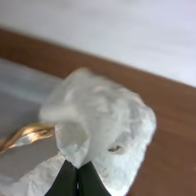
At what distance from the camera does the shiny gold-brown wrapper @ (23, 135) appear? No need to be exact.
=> Around 13 inches.
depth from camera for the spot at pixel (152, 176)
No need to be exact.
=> Roughly 15 inches.
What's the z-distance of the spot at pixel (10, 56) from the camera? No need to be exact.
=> 17 inches, roughly.
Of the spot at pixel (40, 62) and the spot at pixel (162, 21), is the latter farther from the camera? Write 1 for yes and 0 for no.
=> 0
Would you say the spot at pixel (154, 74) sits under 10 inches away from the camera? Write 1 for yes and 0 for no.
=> 0
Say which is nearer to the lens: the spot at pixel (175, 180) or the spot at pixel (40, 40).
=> It looks like the spot at pixel (175, 180) is nearer.
